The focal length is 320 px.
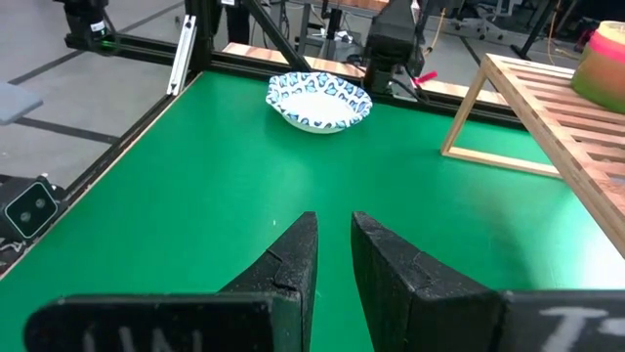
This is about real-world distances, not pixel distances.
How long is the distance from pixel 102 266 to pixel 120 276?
2.3cm

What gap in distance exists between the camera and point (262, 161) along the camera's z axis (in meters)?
0.46

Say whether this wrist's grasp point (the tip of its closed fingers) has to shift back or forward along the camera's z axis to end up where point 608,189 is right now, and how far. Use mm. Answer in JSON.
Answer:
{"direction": "forward", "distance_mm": 118}

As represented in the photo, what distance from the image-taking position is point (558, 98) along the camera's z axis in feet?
1.15

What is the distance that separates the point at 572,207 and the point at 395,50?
39.1 centimetres

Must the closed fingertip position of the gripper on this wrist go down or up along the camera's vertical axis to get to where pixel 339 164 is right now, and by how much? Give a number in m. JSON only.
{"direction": "up", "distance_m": 0.036}

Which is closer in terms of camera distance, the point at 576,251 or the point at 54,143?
the point at 576,251

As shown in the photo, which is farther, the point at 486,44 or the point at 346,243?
the point at 486,44

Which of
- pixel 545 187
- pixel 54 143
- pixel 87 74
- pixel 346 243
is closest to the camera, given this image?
pixel 346 243

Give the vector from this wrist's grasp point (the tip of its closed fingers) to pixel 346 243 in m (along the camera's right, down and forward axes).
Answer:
(0.029, 0.061, 0.263)

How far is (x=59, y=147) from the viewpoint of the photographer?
5.929 feet

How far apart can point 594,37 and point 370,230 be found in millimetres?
434

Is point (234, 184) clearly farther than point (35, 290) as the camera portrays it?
Yes

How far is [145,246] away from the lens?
33.2 cm

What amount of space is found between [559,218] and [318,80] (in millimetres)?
462

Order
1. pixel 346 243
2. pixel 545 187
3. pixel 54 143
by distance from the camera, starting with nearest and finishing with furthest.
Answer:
pixel 346 243 → pixel 545 187 → pixel 54 143

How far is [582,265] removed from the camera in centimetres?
39.9

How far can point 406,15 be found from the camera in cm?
54.5

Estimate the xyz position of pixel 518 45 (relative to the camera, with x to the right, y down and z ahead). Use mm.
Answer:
(2771, -1760, 4223)

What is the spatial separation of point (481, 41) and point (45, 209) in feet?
16.79

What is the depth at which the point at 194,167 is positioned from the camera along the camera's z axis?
1.429 ft

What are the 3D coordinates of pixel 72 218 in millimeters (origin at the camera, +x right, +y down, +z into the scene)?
(-264, 46, 345)

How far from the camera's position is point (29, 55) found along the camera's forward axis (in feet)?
8.62

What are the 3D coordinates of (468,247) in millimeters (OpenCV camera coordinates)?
(195, 89, 395)

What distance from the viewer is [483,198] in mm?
471

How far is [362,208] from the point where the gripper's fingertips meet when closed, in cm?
31.7

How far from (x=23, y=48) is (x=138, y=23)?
3.119 feet
